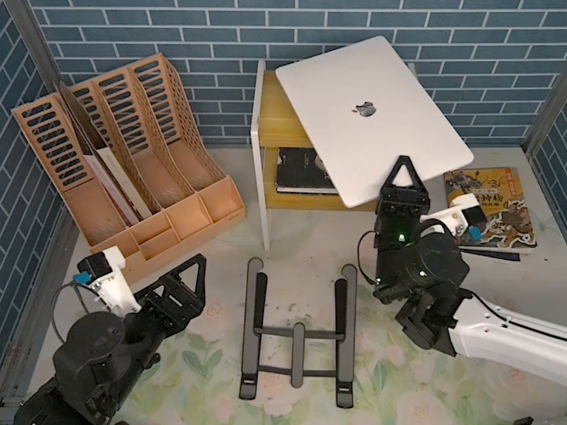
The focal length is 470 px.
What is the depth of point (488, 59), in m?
1.071
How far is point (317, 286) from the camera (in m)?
0.984
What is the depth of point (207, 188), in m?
1.025
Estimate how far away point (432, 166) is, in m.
0.689
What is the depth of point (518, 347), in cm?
51.1
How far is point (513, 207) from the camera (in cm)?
107.7
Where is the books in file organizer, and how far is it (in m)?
(130, 210), 0.938 m
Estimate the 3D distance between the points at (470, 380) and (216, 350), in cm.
47.8
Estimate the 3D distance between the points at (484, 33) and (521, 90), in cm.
19.9
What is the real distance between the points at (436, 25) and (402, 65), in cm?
27.2
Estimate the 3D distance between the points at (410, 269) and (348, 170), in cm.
20.1
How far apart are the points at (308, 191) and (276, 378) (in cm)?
35.3
